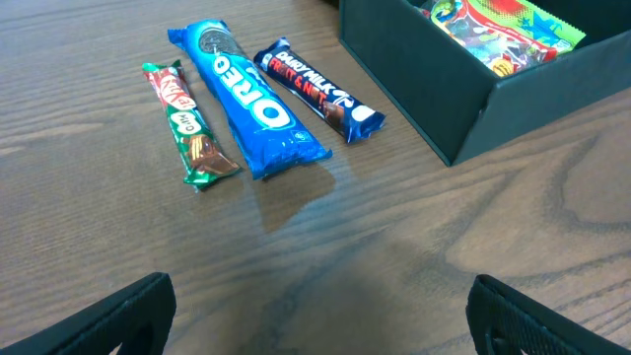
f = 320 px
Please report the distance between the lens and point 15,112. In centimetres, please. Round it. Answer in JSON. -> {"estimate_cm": 28}
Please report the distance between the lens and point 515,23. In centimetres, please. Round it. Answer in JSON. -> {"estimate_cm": 28}
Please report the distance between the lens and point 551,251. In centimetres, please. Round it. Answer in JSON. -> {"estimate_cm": 20}
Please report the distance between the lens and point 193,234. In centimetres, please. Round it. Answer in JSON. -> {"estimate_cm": 21}
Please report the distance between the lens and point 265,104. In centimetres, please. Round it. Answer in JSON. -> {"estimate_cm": 23}
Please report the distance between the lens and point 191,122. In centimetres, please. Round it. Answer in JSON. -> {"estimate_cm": 24}
